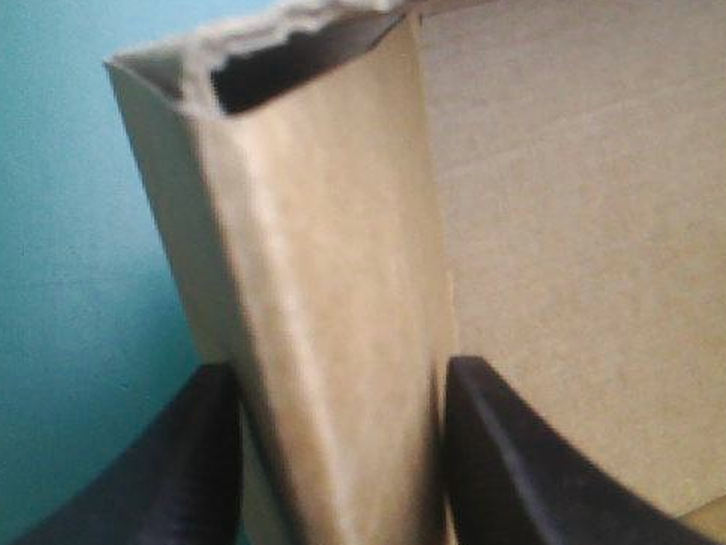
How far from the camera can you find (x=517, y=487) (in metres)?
0.083

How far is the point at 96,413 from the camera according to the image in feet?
0.965

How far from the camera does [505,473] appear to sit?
0.285ft

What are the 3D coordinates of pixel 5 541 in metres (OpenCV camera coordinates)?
(-0.132, 0.099, 0.279)

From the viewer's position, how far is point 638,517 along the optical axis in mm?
76

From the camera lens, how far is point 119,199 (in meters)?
0.307

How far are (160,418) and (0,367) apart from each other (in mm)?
219

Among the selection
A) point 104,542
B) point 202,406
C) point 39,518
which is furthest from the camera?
point 39,518

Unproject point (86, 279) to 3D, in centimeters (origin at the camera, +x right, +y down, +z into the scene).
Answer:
(-11.3, 0.3, 29.9)

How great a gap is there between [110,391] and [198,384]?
20.6cm

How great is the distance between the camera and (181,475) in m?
0.086

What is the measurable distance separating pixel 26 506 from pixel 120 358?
62 mm

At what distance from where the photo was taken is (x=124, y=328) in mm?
302

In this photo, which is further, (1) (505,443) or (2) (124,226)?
(2) (124,226)

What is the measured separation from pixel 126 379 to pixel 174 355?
2.1 centimetres

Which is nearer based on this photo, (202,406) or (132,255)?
(202,406)

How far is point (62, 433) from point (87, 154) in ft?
0.369

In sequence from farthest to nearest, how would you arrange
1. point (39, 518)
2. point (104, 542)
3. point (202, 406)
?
point (39, 518) > point (202, 406) > point (104, 542)

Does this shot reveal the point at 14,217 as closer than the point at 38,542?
No

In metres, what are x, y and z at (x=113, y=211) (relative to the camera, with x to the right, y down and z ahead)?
(-0.104, -0.025, 0.306)

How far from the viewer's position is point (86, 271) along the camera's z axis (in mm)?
299

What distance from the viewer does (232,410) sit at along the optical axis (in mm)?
109

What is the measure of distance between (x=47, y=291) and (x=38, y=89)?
85 mm
